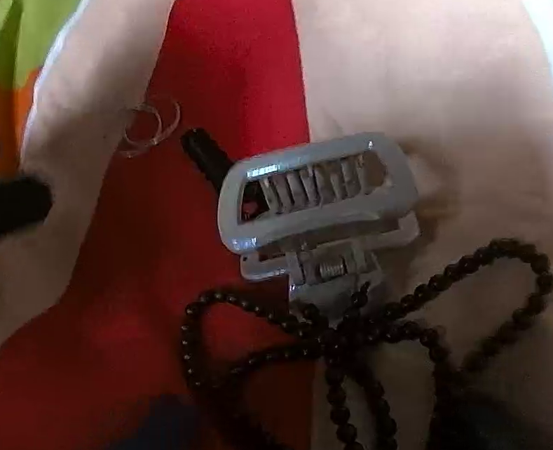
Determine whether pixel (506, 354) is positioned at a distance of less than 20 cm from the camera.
Yes.
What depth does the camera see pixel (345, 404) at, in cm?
11.5
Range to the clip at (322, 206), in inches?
5.1
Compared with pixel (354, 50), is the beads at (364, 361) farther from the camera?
No.
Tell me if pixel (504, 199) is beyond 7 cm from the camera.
Yes.
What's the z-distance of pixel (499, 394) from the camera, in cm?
10.0
